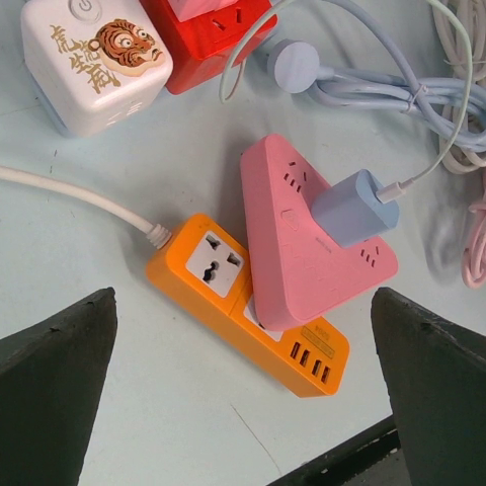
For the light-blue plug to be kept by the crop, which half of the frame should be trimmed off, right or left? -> Left
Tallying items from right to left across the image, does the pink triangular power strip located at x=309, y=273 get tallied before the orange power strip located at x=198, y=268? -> Yes
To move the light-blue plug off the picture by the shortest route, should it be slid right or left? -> Right
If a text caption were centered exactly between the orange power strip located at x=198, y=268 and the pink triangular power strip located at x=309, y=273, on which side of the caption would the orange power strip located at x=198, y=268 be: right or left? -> Left
